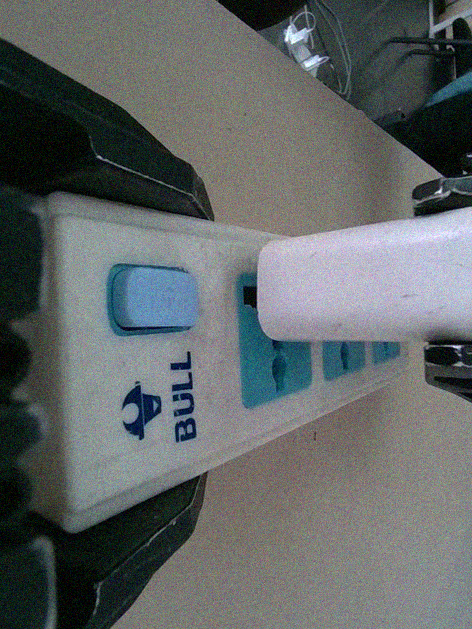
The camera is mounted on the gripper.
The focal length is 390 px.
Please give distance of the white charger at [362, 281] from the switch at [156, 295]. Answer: 3.7 cm
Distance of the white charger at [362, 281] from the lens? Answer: 6.9 cm
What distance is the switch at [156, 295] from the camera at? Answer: 7.0 cm
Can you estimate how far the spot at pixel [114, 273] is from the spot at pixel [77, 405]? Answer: 2.3 cm
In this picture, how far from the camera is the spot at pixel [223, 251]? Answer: 8.6 cm
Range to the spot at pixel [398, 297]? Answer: 6.6 cm
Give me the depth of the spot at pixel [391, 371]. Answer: 17.1 cm
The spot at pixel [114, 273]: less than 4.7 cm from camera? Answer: no
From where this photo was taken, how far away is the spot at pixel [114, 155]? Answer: 6.1 cm
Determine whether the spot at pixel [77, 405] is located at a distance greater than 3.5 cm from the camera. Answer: yes
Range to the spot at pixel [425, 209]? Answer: 6.7 cm
